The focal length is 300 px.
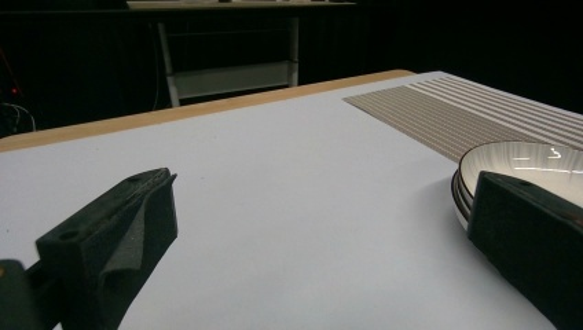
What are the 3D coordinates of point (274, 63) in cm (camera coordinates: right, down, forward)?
(-10.7, -61.9, 181.8)

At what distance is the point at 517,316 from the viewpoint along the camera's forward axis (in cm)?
19.3

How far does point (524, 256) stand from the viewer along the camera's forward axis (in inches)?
2.79

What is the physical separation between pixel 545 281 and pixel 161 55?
172.4 centimetres

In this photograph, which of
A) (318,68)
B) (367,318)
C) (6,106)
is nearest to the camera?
(367,318)

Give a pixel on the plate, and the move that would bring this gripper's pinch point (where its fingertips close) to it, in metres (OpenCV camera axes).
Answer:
[523,161], offset (0.222, -0.011, 0.183)

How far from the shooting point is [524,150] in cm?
29.6

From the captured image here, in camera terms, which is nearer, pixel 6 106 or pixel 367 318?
pixel 367 318

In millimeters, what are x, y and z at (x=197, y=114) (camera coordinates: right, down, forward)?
(-148, -79, 466)

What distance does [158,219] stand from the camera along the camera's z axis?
0.264 ft

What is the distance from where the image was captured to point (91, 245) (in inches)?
2.20

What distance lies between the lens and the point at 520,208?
0.07 meters

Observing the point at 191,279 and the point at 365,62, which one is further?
the point at 365,62

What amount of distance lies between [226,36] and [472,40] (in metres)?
1.20

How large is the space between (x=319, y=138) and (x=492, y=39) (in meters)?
0.79

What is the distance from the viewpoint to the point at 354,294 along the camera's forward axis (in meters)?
0.20

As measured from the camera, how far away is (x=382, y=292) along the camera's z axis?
0.674 ft

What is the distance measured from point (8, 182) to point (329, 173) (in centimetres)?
32.2
